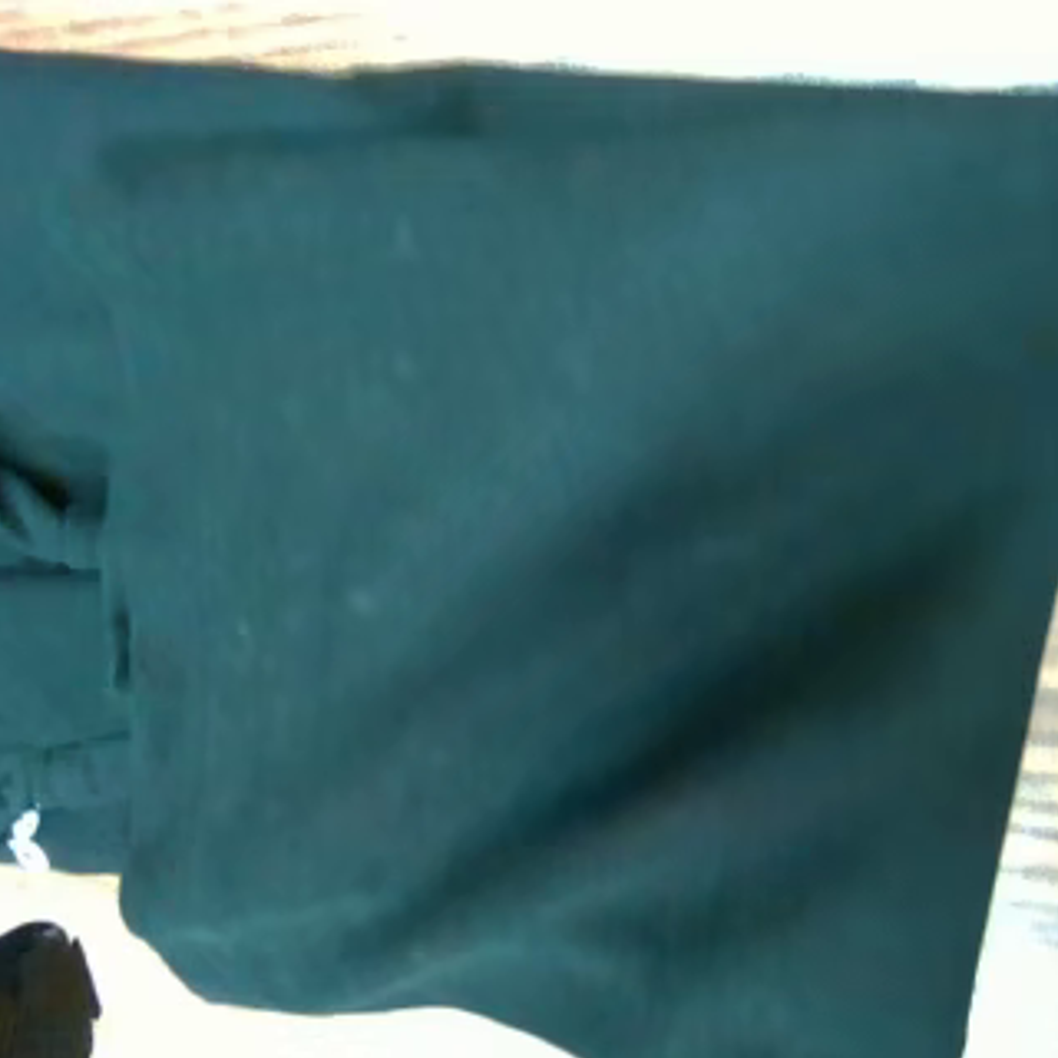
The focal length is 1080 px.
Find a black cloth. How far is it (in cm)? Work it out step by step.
Pixel: (358, 481)
Edge pixels: (299, 1009), (331, 81)
Apparent span = sqrt((331 - 299)^2 + (1009 - 81)^2) = 929 px
Real span ≈ 21.2 cm
Depth = focal length * real span / apparent span = 1080 * 21.2 / 929 = 24.6 cm
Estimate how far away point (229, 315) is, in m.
0.224
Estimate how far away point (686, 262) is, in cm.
19.8
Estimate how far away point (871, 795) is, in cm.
21.7
